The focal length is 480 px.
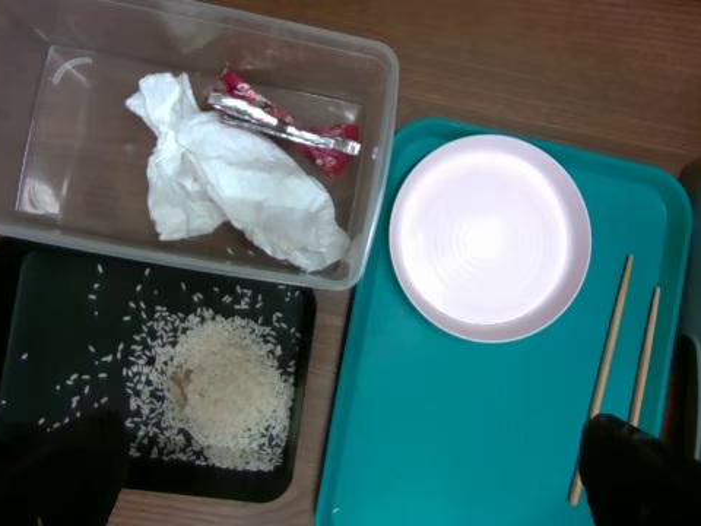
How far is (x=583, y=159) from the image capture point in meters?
0.45

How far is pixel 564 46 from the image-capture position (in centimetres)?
46.2

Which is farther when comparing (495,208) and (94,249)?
(495,208)

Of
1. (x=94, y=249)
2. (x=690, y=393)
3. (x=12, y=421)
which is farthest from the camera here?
(x=690, y=393)

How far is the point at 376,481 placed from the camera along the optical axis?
42.7 centimetres

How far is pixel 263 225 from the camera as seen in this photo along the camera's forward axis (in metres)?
0.40

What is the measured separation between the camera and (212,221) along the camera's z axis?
41.2cm

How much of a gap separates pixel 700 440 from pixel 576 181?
0.26m

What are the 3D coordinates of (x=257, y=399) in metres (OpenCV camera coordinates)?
(-0.082, 0.121, 0.420)

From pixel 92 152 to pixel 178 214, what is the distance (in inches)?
4.06

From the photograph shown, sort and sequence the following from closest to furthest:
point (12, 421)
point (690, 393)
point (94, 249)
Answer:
point (94, 249) < point (12, 421) < point (690, 393)

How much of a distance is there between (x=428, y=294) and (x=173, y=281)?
0.23 meters

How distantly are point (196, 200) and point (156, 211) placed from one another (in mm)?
33

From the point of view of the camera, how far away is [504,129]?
45.3cm

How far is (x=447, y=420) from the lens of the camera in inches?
17.13

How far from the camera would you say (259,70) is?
0.42 meters

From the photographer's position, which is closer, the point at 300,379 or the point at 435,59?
the point at 300,379

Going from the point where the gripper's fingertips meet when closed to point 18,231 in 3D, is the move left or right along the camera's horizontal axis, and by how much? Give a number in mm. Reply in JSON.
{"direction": "left", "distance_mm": 232}

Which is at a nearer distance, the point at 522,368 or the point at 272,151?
the point at 272,151

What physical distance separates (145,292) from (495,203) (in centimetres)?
32.8

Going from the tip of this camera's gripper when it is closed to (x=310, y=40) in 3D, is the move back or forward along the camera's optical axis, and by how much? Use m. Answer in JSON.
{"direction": "forward", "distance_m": 0.260}

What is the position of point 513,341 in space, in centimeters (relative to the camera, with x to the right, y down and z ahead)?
(15.3, 7.3, 44.3)

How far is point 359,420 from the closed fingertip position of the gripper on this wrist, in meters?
0.35

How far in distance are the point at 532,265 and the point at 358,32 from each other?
0.27 m

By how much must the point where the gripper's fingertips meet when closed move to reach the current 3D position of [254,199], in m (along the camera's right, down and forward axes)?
(-0.081, -0.088, 0.306)

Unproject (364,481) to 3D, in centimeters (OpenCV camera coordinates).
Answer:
(1.2, 19.7, 42.6)

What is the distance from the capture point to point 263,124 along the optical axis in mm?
402
